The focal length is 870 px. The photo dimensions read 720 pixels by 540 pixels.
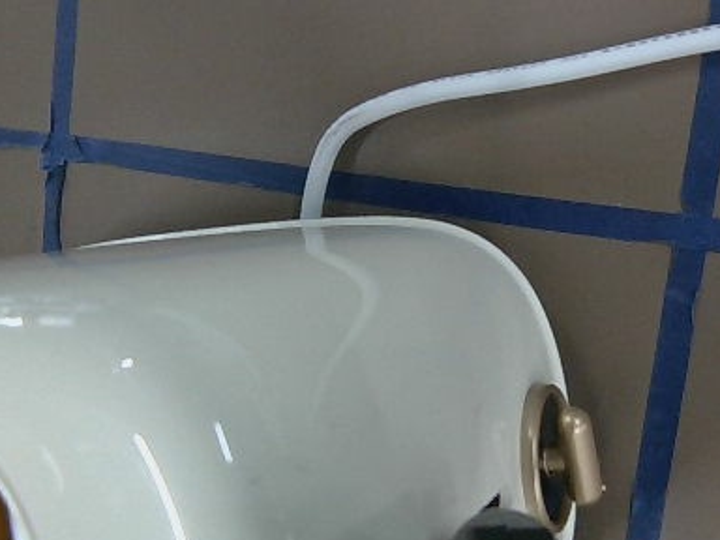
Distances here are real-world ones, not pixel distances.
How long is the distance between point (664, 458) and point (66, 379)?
0.183 m

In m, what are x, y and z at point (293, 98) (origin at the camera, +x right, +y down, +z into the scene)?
(-0.023, -0.059, 0.304)

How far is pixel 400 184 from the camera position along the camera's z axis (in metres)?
0.289

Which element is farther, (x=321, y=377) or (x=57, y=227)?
(x=57, y=227)

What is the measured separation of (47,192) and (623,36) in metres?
0.230

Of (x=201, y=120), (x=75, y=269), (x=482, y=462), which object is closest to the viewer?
(x=75, y=269)

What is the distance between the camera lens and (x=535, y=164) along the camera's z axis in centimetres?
26.7

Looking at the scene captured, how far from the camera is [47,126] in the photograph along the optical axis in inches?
14.00

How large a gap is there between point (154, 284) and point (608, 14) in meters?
0.164

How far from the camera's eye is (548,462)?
0.726ft

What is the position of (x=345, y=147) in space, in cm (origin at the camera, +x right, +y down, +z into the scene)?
(-0.5, -4.2, 29.6)

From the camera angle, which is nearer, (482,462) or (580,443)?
(482,462)

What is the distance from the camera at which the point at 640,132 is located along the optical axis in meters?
0.251

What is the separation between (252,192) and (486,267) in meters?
0.106

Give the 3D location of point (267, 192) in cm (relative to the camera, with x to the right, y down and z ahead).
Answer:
(-3.2, -2.7, 31.2)

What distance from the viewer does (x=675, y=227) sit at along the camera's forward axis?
0.249 metres

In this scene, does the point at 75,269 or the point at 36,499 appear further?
the point at 75,269

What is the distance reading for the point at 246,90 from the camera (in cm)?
31.3

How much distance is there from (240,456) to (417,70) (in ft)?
0.575

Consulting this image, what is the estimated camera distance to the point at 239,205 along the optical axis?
0.317 m

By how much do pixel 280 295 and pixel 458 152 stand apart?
12.5cm

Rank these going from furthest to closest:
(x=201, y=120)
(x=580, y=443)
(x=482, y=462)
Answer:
(x=201, y=120) → (x=580, y=443) → (x=482, y=462)

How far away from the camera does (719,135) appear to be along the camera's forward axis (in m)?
0.241
